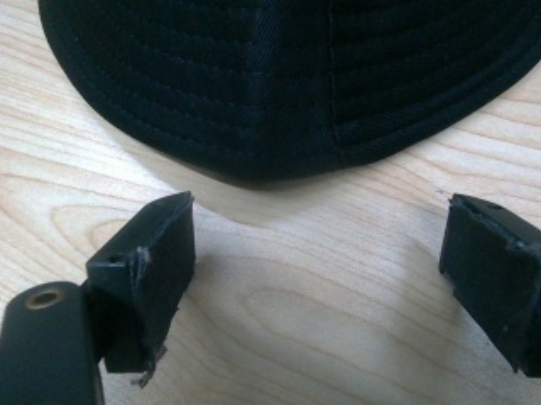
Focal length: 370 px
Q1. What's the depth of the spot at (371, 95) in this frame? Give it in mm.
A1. 139 millimeters

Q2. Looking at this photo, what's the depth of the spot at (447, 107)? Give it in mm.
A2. 150 millimeters

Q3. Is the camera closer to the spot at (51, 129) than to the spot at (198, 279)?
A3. no

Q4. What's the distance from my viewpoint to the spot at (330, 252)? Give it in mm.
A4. 136 millimeters

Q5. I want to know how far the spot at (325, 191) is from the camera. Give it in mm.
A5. 148 millimeters

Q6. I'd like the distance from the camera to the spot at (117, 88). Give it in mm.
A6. 158 millimeters

